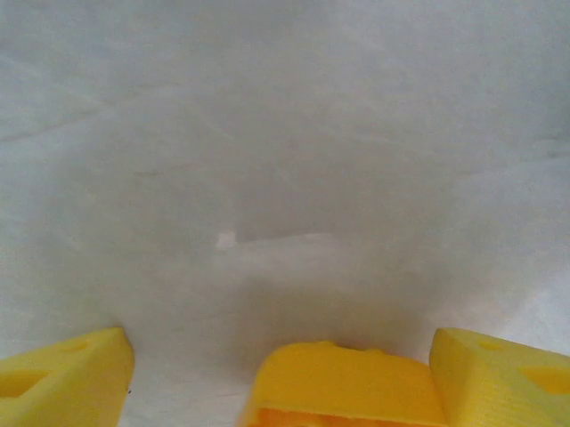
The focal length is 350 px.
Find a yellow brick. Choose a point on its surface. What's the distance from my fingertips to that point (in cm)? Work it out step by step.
Where the fingertips would meet: at (282, 346), depth ≈ 9.3 cm
Yellow brick: at (343, 385), depth ≈ 8.5 cm
Forward = object depth − fingertip depth = 8.5 − 9.3 = -0.8 cm
Right of the fingertips ≈ 1.5 cm
Down from the fingertips ≈ 0.6 cm
Total distance = √(forward² + right² + down²) = √((-0.8)² + 1.5² + 0.6²) = 1.8 cm
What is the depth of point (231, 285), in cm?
8.7
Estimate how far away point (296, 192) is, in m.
0.07
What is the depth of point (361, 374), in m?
0.09
